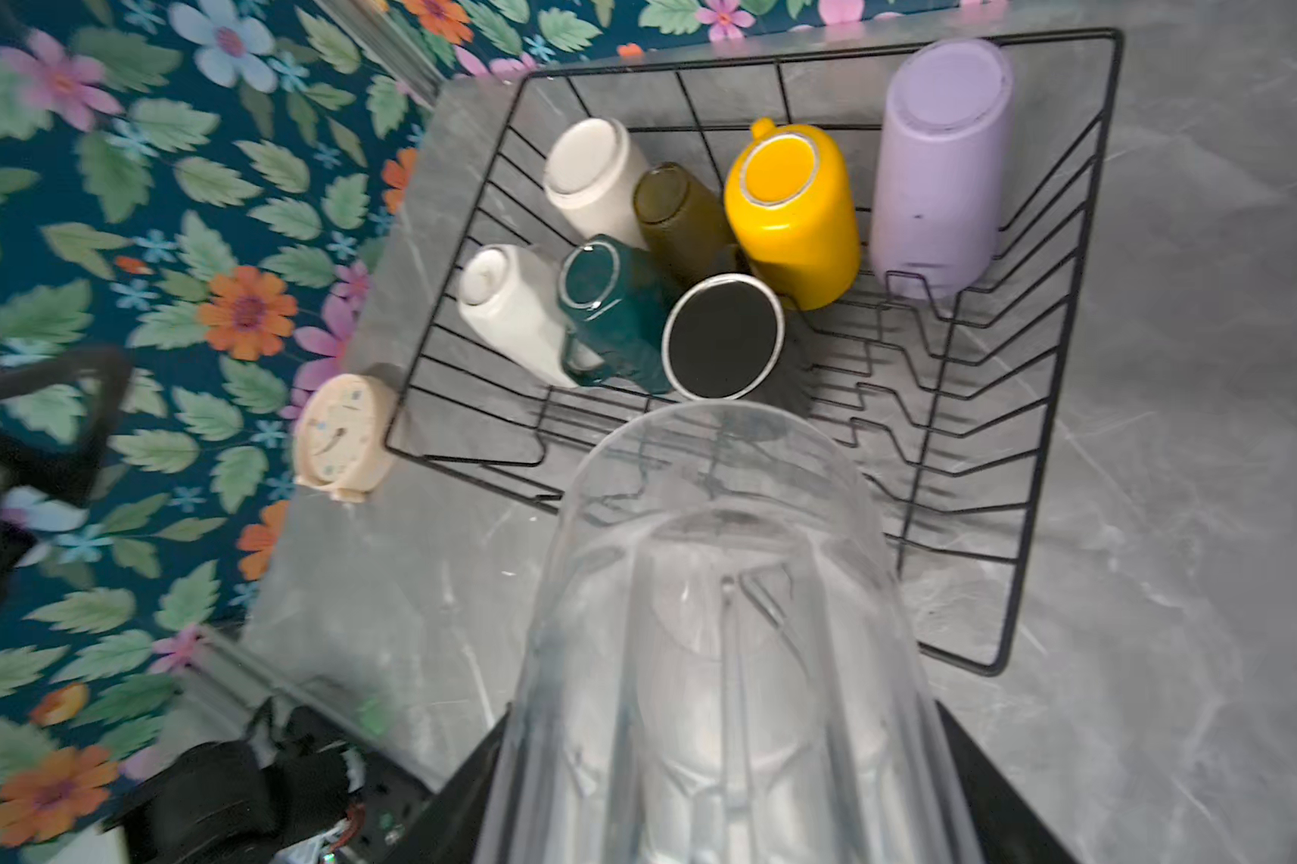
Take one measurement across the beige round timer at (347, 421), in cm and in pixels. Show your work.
Physical size: about 13.3 cm
Endpoints: (337, 500), (354, 374)
Size in pixels = sqrt((354 - 337)^2 + (500 - 374)^2) = 127 px
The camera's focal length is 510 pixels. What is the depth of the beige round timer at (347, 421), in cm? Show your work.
Depth = focal length * physical size / size in pixels = 510 * 13.3 / 127 = 53.4 cm
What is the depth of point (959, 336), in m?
0.382
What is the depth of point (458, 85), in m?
0.705
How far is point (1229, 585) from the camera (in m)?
0.295
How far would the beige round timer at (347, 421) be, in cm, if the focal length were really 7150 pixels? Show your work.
Depth = focal length * physical size / size in pixels = 7150 * 13.3 / 127 = 748.8 cm
